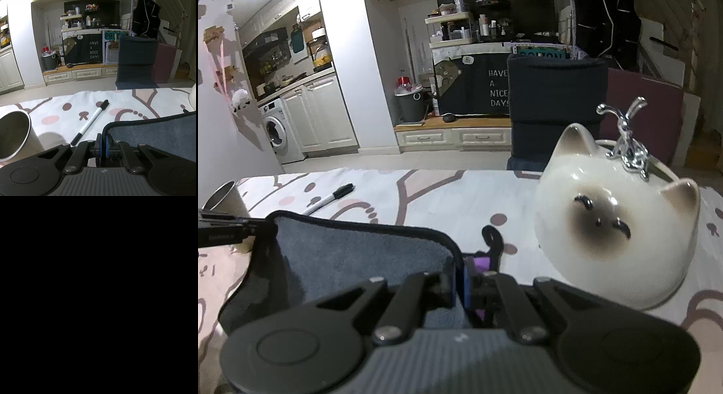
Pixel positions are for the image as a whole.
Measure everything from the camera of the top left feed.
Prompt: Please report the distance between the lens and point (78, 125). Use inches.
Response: Approximately 9.5 in.

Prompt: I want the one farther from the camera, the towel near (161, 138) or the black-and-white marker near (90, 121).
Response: The black-and-white marker is more distant.

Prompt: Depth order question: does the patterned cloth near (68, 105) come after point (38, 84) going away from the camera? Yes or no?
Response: no

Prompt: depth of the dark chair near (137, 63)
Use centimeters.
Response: Its depth is about 91.8 cm.

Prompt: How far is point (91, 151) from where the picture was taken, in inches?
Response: Roughly 3.7 in from the viewpoint.

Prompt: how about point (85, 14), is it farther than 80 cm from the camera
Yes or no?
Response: yes

